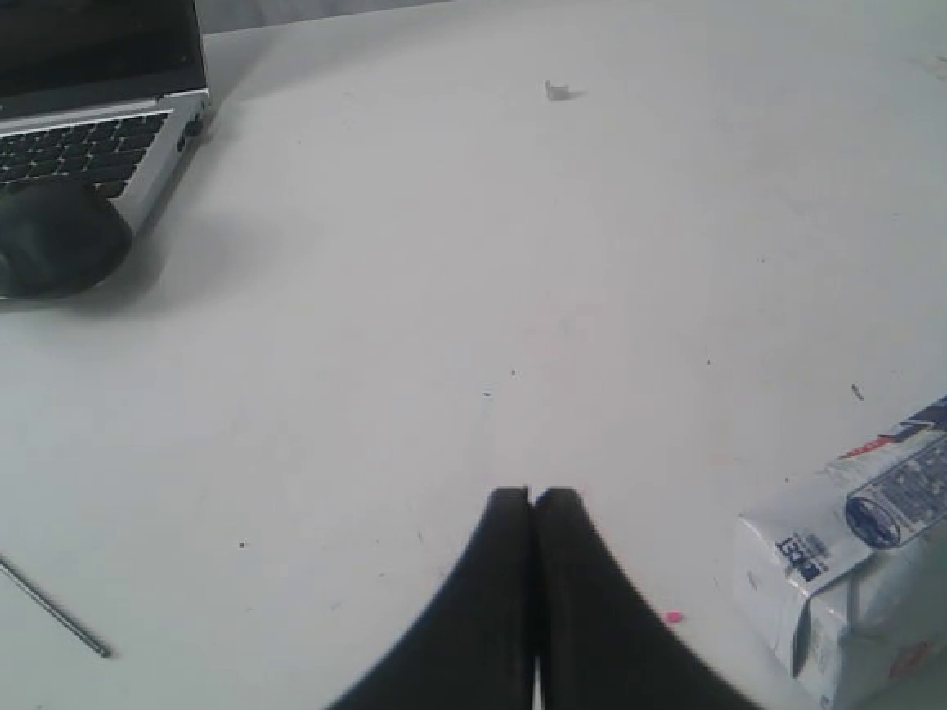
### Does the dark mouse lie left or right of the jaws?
left

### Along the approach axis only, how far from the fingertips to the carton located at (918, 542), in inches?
2.4 inches

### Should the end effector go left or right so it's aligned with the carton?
right

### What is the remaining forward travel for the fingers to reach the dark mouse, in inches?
11.1 inches

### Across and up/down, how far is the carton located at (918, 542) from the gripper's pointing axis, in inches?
right 3.6 inches and down 1.6 inches

